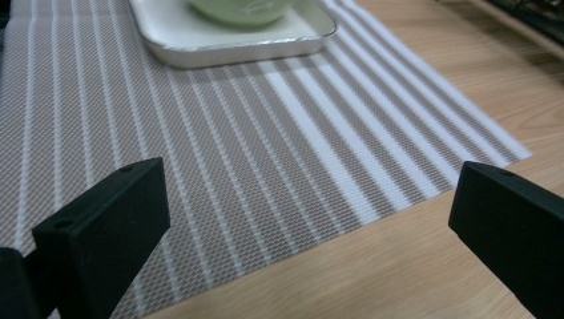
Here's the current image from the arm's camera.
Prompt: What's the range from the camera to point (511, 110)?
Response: 0.232m

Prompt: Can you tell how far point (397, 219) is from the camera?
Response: 0.148m

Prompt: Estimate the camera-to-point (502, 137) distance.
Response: 0.207m

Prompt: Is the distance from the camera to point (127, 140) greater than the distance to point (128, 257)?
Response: Yes

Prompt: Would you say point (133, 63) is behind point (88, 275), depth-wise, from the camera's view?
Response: Yes

